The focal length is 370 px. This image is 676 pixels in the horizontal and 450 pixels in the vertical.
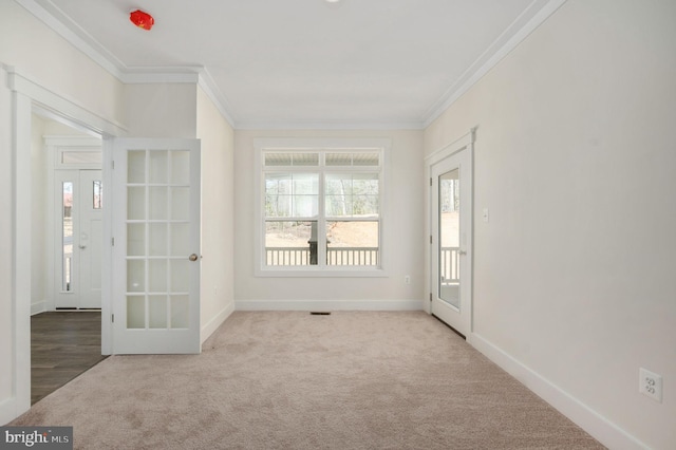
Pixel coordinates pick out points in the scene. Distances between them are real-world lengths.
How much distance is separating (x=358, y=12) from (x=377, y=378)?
277 cm

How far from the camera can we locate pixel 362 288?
541cm

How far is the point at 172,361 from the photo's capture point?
10.9 ft

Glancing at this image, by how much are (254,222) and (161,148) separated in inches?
80.9

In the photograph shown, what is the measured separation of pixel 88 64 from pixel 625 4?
12.3 feet

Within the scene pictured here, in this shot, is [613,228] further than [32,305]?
No

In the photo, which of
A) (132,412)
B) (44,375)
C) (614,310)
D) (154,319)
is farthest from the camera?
(154,319)

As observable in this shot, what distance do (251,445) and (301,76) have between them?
10.6ft

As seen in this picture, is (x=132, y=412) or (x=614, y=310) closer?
(x=614, y=310)

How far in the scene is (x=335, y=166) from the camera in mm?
5516

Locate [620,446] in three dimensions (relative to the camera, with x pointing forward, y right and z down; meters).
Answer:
(1.94, 1.48, 1.16)

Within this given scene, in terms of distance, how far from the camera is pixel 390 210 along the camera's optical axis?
541cm

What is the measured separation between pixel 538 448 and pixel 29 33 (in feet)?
13.2

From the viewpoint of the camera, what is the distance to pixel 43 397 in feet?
8.56

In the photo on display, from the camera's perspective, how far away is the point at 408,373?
3061mm

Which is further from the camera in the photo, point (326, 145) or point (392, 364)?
point (326, 145)

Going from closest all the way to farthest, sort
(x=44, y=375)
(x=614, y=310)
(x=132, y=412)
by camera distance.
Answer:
1. (x=614, y=310)
2. (x=132, y=412)
3. (x=44, y=375)

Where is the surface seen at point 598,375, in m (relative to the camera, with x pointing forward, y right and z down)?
(2.10, 1.47, 0.85)

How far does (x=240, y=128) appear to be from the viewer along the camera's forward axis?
536 cm

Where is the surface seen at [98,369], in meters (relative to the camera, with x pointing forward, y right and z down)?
(3.15, -2.03, 1.22)

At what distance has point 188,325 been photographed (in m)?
3.56

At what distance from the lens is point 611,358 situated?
6.59ft

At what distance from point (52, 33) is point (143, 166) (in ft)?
4.01
